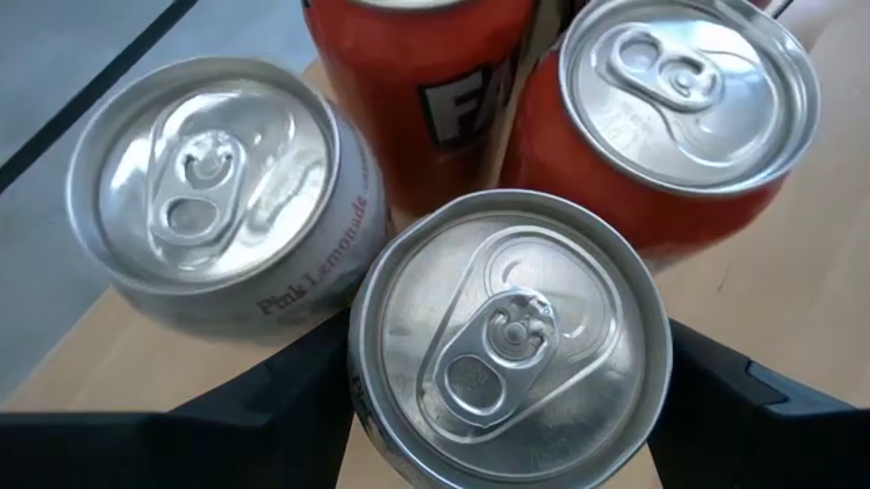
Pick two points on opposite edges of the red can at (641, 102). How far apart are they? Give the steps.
True size ≈ 5.5 cm
Edge pixels: (549, 54), (784, 177)
Apparent size = √((784 - 549)² + (177 - 54)²) = 265 px
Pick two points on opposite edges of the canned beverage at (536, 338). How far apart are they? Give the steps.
True size ≈ 5.9 cm
Edge pixels: (350, 338), (669, 338)
Apparent size = 669 - 350 = 319 px
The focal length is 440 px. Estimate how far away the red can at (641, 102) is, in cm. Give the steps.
Depth = focal length · true size / apparent size = 440 · 5.5 / 265 = 9.1 cm
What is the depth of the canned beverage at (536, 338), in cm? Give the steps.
Depth = focal length · true size / apparent size = 440 · 5.9 / 319 = 8.1 cm
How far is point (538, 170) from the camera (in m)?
0.10
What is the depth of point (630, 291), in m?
0.09
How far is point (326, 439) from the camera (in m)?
0.08
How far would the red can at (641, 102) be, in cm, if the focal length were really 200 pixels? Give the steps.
Depth = focal length · true size / apparent size = 200 · 5.5 / 265 = 4.2 cm
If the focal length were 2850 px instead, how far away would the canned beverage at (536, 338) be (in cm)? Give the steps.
Depth = focal length · true size / apparent size = 2850 · 5.9 / 319 = 52.7 cm
